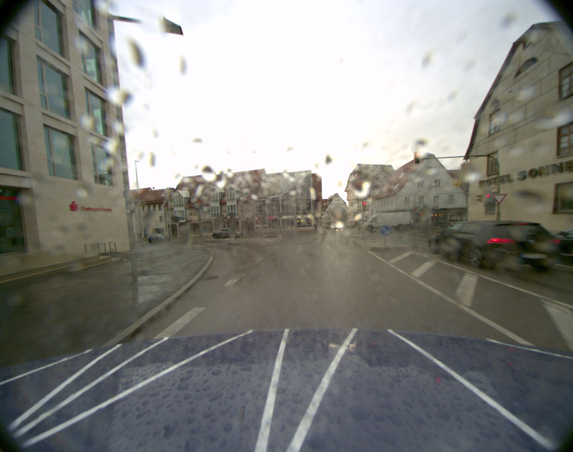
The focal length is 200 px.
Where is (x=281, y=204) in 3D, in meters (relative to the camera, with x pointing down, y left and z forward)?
(-4.36, 1.03, 36.85)

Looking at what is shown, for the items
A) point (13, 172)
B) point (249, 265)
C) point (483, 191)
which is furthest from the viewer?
point (483, 191)

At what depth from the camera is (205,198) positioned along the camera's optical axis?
4296 cm

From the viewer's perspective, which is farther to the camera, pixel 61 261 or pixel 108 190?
pixel 108 190

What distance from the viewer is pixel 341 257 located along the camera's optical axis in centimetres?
915

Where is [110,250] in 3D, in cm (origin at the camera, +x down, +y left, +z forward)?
(168, 1337, 1516)

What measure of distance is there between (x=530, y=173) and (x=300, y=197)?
93.5 ft

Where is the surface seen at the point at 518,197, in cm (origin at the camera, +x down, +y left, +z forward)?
(-201, -1522, 1328)

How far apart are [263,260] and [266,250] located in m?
3.67

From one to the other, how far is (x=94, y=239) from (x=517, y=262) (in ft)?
70.3

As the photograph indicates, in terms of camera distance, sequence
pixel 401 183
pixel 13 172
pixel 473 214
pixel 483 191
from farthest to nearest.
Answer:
pixel 401 183 → pixel 473 214 → pixel 483 191 → pixel 13 172

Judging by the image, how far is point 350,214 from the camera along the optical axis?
74.9 meters

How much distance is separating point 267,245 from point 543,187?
58.0 feet

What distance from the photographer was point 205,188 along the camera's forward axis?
45605 millimetres

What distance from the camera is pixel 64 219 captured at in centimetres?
1214

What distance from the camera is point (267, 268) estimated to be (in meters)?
8.03

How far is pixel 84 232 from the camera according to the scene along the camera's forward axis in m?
13.3

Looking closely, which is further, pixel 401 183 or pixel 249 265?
pixel 401 183

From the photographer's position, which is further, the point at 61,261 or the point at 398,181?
the point at 398,181

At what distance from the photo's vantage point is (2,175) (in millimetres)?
9524

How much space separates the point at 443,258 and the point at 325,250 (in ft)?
17.2

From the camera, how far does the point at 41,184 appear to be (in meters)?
11.1

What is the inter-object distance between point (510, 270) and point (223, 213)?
40.5 metres
